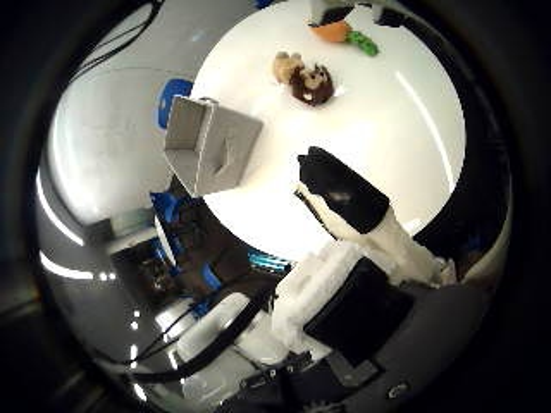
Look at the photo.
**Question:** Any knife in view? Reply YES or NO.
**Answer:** NO

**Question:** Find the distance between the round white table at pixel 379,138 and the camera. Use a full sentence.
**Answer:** From where the picture was taken, the round white table at pixel 379,138 is about 19.1 cm away.

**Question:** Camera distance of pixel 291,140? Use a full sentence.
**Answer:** In camera coordinates, pixel 291,140 has a depth of 29.4 cm.

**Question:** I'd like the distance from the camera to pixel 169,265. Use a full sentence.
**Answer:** In this image, the depth of pixel 169,265 is roughly 424.4 cm.

